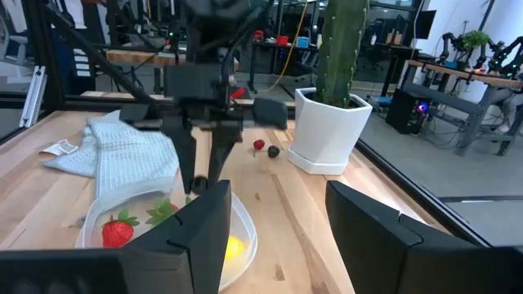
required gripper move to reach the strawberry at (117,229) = 165 mm left / 130 mm down / 138 mm forward
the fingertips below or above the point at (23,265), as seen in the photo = above
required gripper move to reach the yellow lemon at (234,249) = 34 mm left / 124 mm down / 104 mm forward
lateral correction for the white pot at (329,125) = 105 mm right
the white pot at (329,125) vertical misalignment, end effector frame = 69 mm down
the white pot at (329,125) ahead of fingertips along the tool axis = 331 mm
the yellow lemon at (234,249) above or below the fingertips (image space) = below
